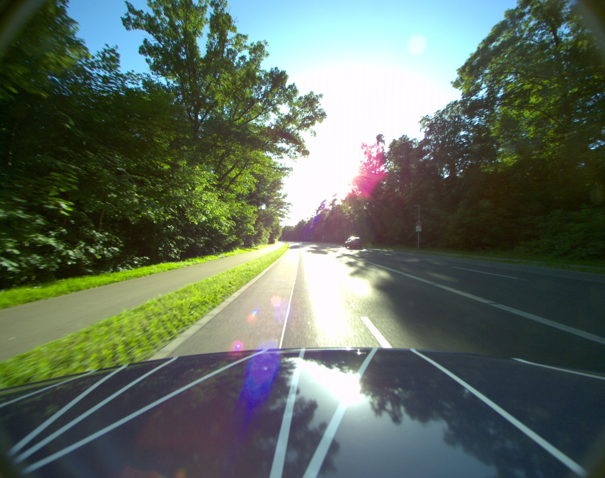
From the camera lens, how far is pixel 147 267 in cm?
1188

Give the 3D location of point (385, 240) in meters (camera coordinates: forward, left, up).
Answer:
(39.87, -15.40, 0.08)

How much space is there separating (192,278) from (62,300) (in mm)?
3899

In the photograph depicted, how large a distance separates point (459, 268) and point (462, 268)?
41cm

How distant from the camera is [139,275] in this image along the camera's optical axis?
31.3ft

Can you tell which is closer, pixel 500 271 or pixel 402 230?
pixel 500 271

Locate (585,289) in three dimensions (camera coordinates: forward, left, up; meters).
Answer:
(5.97, -7.92, -1.35)

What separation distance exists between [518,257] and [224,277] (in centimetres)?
1900

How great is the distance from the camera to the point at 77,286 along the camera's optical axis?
7.05m

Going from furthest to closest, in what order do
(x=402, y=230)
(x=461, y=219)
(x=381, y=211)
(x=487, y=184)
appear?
(x=381, y=211) → (x=402, y=230) → (x=487, y=184) → (x=461, y=219)

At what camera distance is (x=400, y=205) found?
3662cm

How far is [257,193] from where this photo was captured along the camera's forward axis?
50.7 meters

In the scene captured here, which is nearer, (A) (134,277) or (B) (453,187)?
(A) (134,277)

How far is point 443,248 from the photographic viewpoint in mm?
22883

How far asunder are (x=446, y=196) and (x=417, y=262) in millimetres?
18034

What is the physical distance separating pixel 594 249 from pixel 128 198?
2300 centimetres

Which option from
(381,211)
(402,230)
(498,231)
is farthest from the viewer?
(381,211)

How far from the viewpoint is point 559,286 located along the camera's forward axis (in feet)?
21.0

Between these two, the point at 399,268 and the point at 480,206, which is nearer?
the point at 399,268

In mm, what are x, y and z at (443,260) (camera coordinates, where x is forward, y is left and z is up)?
(13494, -8850, -1204)

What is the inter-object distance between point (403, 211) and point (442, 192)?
34.0 feet

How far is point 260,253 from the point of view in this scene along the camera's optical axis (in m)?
26.6

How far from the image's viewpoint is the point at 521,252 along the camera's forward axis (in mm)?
15130
